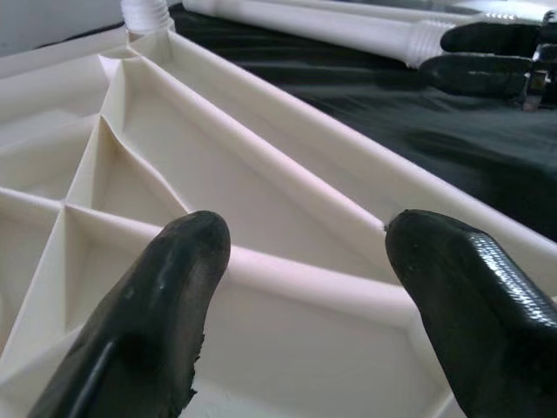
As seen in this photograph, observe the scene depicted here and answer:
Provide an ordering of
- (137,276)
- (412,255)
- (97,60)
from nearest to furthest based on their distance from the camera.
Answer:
(137,276)
(412,255)
(97,60)

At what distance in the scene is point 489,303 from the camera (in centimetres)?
5.9

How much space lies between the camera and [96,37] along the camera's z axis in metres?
0.35

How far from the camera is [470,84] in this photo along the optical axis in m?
0.25

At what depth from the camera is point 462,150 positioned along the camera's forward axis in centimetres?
29.1

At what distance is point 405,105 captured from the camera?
339 millimetres

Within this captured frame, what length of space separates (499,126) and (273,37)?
1.014 feet

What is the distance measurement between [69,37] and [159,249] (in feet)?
1.67

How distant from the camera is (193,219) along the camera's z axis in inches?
3.52

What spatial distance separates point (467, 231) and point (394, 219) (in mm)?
26

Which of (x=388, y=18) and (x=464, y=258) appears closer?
(x=464, y=258)

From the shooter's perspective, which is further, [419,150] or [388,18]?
[388,18]

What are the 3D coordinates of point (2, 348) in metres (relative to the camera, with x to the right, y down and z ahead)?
(-0.123, 0.062, 0.155)

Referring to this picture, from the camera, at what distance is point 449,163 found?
28.1cm

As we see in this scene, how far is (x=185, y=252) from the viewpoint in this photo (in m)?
0.07

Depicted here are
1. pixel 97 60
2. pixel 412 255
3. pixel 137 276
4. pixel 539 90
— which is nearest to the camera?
pixel 137 276

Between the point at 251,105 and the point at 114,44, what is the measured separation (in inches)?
6.58

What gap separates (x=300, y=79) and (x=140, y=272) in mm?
365

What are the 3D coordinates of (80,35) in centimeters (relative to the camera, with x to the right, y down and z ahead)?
(-26.3, -22.6, 45.9)

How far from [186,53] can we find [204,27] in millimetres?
200

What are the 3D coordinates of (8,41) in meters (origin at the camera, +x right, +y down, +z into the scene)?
(-0.313, -0.191, 0.404)

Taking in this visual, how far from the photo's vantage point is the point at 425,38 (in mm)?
353

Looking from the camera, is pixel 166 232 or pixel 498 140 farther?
pixel 498 140
